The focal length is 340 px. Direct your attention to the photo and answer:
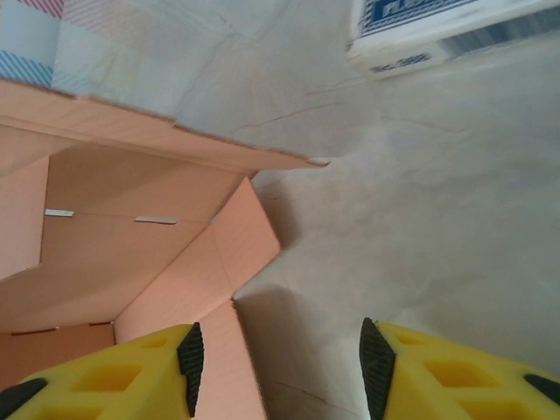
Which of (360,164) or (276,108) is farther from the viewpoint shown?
(276,108)

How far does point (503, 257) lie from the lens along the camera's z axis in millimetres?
88

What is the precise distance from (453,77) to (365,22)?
0.031 metres

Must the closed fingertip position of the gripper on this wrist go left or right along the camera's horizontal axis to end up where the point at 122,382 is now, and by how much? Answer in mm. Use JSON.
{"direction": "left", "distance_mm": 33}

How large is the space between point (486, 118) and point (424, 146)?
0.058 feet

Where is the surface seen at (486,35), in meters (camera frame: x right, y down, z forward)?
(0.053, -0.044, 0.086)

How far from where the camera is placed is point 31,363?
213mm

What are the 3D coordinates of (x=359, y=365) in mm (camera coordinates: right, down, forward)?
(28, 51, 114)

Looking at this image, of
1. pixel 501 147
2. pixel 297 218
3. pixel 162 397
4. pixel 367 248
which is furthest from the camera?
pixel 297 218

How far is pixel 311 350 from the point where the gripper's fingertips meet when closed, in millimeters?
42

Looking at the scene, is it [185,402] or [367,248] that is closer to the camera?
[185,402]

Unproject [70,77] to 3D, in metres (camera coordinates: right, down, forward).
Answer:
(-0.285, -0.186, 0.472)

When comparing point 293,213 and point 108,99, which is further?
point 108,99

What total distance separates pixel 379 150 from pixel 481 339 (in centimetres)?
6.4

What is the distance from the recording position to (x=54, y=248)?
0.151 m

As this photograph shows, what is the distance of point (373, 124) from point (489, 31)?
43mm

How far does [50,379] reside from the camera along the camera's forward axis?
2.47 inches

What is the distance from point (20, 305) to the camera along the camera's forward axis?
7.34 inches

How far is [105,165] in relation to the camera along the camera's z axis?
0.119m

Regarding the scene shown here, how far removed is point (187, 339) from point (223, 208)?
0.094 m

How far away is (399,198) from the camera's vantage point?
0.362 feet

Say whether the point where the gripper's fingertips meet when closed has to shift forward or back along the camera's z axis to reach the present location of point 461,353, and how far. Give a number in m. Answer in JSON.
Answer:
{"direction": "back", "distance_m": 0.023}

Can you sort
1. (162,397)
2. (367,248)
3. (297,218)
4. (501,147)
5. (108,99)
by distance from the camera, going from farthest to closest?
(108,99), (297,218), (367,248), (501,147), (162,397)

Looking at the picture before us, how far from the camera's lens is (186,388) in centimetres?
7.9

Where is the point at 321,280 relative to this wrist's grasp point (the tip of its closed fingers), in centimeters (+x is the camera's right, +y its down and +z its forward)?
(1.6, -0.9, 3.6)

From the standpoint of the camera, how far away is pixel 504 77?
3.62 inches

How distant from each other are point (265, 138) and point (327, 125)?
1.43 inches
